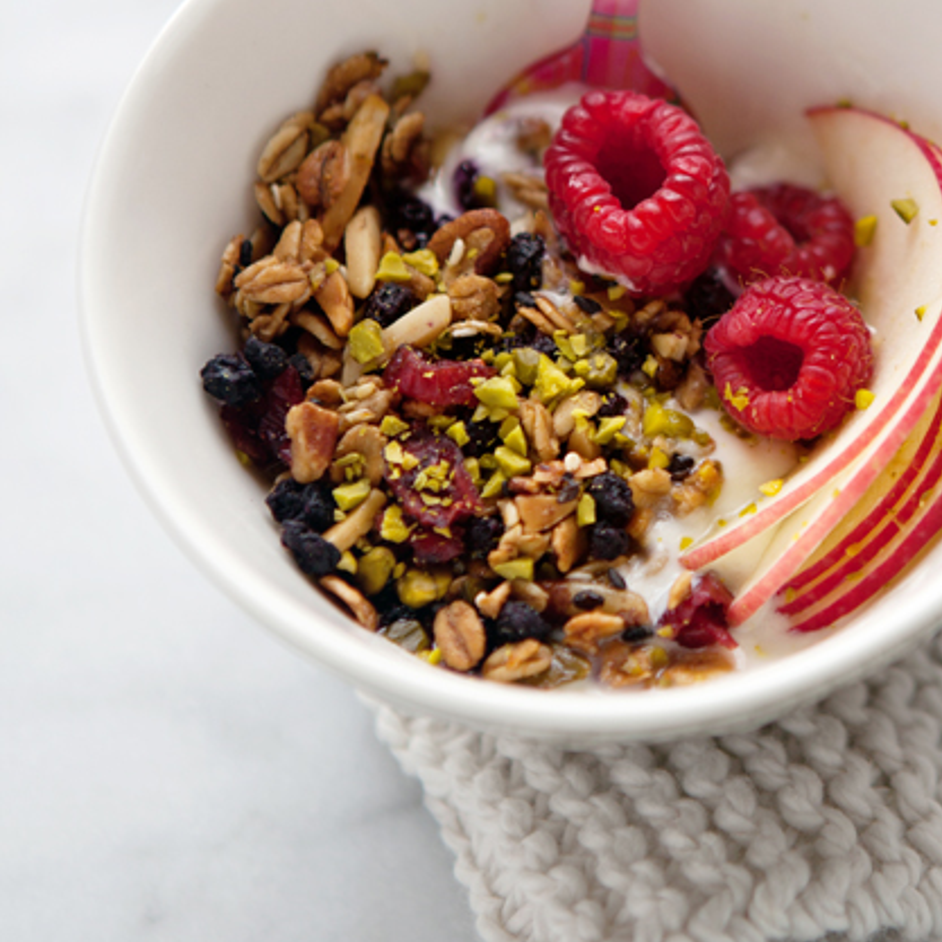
Please report the distance between the lens and the knitted cloth. Round it.
Answer:
0.31 metres
What is the distance between the camera and the raspberry at (635, 190)? Round it.
Answer:
0.31 metres
What's the depth to the point at (502, 48)? Round it.
Answer:
0.32 metres
Can you tell if the apple slice at (891, 301) is more than 0.2 metres away from the camera? (yes/no)
Answer:
Yes
How far is the knitted cloth at (909, 775) from the apple slice at (891, 301)? Round it.
Answer:
0.07 metres
